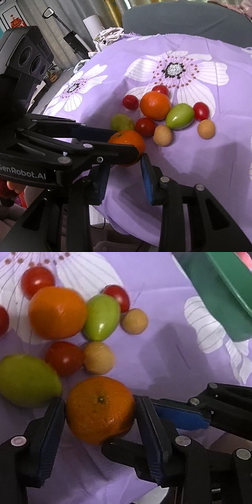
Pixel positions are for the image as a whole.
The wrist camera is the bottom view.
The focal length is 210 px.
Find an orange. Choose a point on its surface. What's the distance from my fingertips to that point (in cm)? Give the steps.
Where the fingertips would meet: pixel (103, 402), depth ≈ 13.1 cm
Orange: pixel (101, 409), depth ≈ 10.6 cm
Ahead = object depth - fingertip depth = 10.6 - 13.1 = -2.5 cm
Right of the fingertips ≈ -0.1 cm
Down from the fingertips ≈ -0.3 cm
Total distance = √(ahead² + right² + down²) = √((-2.5)² + (-0.1)² + (-0.3)²) = 2.5 cm
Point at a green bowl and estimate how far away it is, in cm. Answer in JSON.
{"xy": [223, 288], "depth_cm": 21.7}
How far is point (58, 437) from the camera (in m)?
0.09
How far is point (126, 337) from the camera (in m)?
0.20
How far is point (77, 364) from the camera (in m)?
0.15
